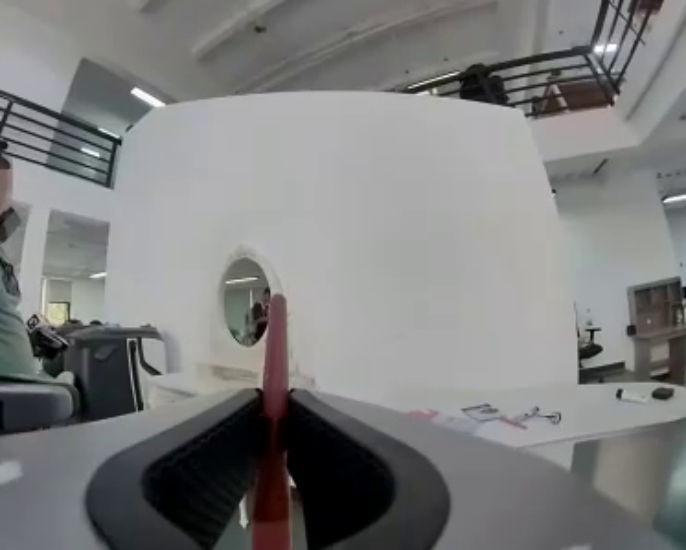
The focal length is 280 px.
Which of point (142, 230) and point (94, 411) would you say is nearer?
point (94, 411)

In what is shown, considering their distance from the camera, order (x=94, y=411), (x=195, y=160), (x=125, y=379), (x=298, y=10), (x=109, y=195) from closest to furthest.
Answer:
(x=94, y=411)
(x=125, y=379)
(x=195, y=160)
(x=109, y=195)
(x=298, y=10)

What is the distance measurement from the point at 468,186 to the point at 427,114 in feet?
1.504

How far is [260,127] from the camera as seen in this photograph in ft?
5.932

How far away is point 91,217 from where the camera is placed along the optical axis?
8.099ft

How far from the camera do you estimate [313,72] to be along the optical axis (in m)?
5.023

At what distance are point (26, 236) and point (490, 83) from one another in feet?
17.848

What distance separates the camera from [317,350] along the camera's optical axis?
1472 mm

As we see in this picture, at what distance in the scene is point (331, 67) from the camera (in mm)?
4979

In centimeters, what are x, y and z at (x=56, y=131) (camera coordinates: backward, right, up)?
(-209.6, -355.2, 187.1)

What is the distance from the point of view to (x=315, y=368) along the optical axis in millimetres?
1464

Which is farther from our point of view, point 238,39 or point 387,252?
point 238,39

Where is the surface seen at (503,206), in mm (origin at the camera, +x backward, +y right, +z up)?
(-1212, 736, 298)

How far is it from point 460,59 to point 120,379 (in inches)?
281.52

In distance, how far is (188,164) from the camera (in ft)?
6.872

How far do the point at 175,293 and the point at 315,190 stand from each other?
140.7 centimetres

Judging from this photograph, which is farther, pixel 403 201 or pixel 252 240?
pixel 252 240

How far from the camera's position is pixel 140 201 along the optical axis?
2370 millimetres

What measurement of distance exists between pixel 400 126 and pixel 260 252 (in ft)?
3.621

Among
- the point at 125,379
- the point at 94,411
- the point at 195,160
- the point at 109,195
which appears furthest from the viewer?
the point at 109,195

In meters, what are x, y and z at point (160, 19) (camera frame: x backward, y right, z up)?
(-3.182, -3.033, 4.723)

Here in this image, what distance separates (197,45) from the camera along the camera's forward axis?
3.955 meters

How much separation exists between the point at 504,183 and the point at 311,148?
1.084 meters
